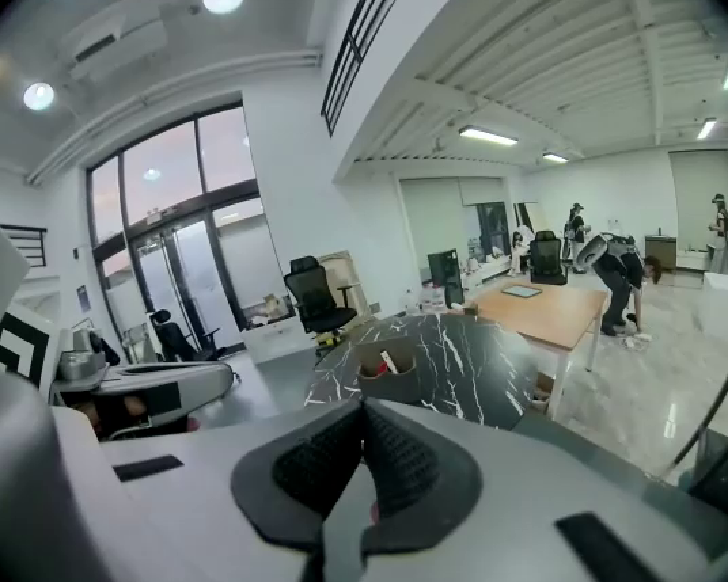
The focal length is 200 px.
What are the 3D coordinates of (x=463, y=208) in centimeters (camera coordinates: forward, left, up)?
(468.2, -249.9, 209.8)

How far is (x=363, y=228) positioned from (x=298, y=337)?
7.052 ft

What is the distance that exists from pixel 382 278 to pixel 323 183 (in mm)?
1981

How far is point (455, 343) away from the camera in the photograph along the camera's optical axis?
0.726 metres

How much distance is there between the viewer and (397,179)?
12.163 feet

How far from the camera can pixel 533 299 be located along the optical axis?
144.8 centimetres

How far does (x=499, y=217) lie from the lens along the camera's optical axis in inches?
203.66

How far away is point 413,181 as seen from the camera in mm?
4051

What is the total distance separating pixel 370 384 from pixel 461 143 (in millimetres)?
4415

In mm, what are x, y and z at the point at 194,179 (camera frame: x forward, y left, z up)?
(2737, 2933, 1972)

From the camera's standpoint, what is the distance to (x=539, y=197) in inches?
181.52

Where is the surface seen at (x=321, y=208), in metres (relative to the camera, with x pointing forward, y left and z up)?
(3.303, 0.719, 1.404)

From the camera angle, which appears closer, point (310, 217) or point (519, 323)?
point (519, 323)

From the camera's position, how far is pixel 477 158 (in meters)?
4.104

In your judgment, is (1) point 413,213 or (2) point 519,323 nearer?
(2) point 519,323

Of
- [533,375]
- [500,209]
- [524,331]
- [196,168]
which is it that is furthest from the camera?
[500,209]

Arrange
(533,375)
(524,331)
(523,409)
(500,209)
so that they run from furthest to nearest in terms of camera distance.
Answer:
(500,209) > (524,331) > (533,375) > (523,409)

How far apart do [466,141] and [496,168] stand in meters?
2.386

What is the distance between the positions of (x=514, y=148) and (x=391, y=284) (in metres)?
4.085

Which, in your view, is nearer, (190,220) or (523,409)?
(523,409)

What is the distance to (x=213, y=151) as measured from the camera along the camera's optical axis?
2777 millimetres

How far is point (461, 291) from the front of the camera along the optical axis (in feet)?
12.436

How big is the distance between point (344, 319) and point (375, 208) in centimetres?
240.1
